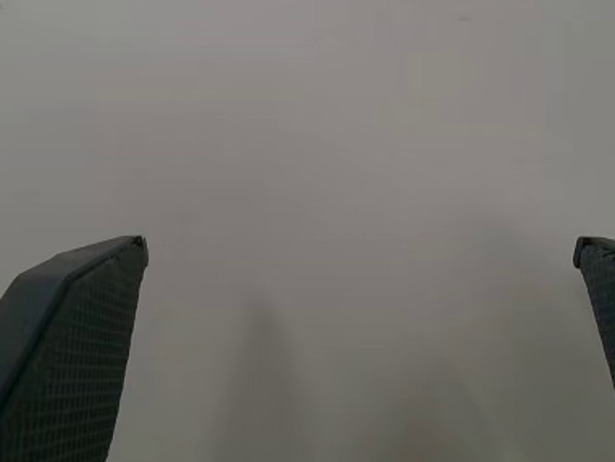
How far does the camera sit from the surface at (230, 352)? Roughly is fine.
Around 13 centimeters.

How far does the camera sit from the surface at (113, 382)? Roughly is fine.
Around 8 centimeters.

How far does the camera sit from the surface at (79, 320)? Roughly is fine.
Around 7 centimeters.

